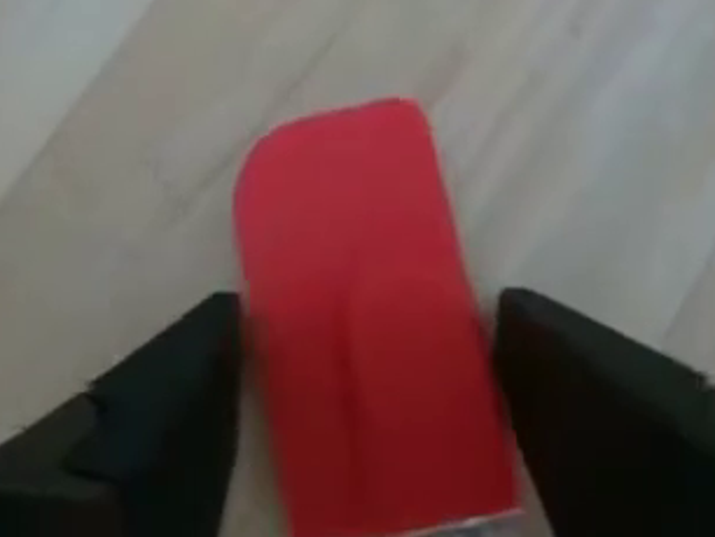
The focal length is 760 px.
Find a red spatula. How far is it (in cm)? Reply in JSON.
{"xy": [384, 400], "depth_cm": 9.1}
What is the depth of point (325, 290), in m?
0.094
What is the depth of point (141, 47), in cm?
10.4
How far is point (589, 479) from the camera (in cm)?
8.0
